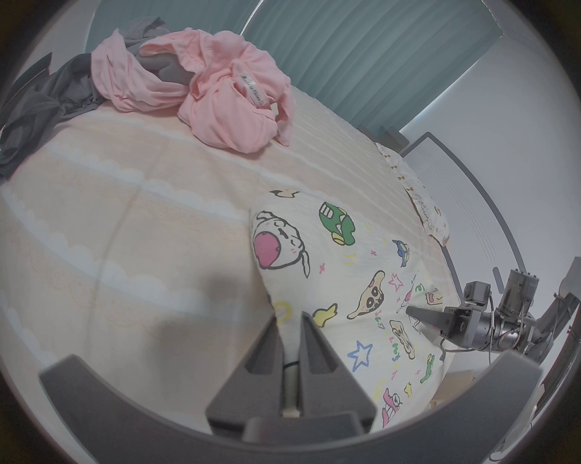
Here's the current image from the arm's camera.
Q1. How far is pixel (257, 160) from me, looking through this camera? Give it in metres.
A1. Around 0.187 m

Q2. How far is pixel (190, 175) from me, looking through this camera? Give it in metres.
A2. Around 0.128 m

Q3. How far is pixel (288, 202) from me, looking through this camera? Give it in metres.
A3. Around 0.117 m

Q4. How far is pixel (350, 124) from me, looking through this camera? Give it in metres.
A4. Around 0.953 m

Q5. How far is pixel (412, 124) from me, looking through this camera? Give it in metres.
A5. Around 1.104 m

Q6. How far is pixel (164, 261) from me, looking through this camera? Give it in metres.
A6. Around 0.086 m

